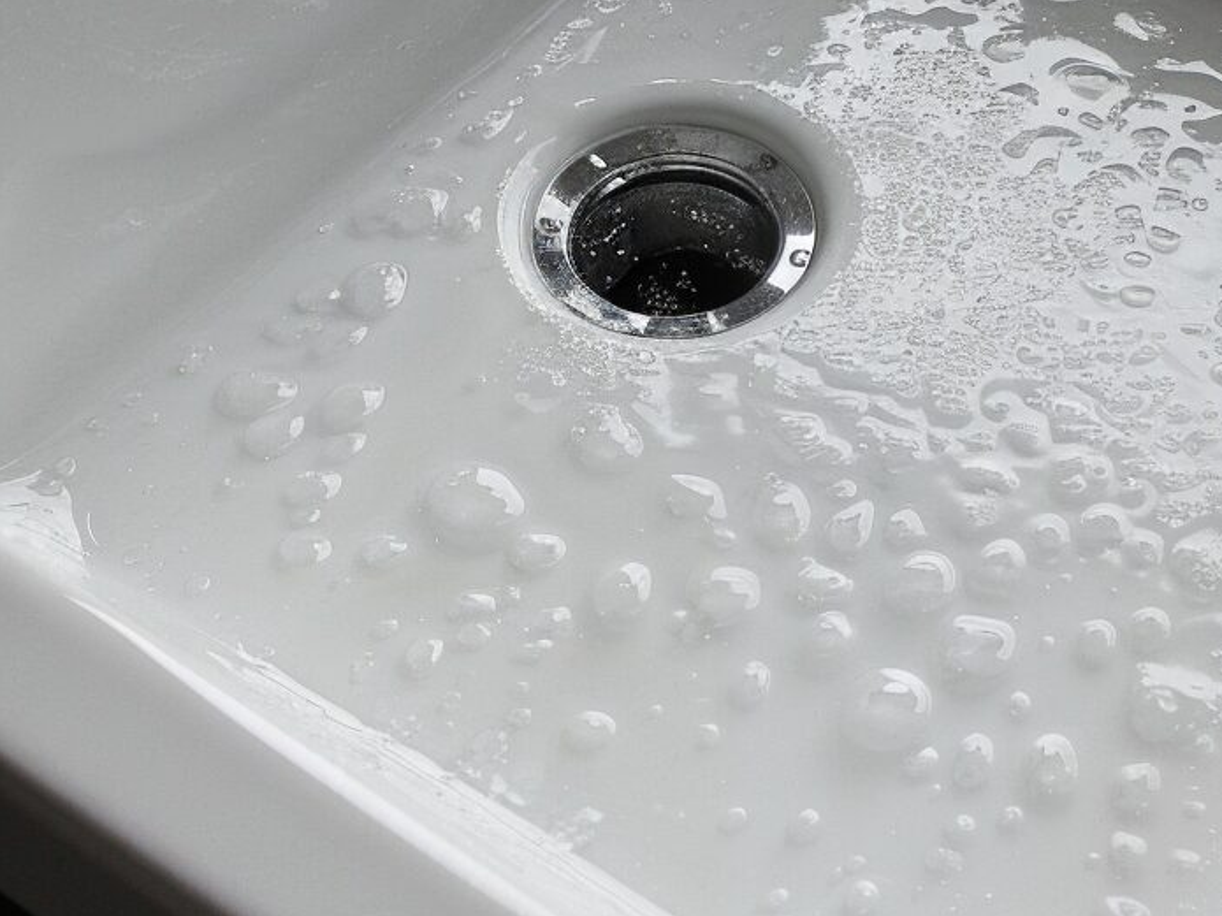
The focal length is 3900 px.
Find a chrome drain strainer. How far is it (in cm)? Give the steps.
Position in the image: (674, 231)
Opposite edges: (533, 238), (814, 224)
Size in the image = sqrt((814 - 533)^2 + (238 - 224)^2) = 281 px
Actual size ≈ 6.4 cm
Distance from the camera = focal length * actual size / size in the image = 3900 * 6.4 / 281 = 88.8 cm
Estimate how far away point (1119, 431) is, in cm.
83.0
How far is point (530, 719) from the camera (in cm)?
77.5
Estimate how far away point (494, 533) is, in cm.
80.8
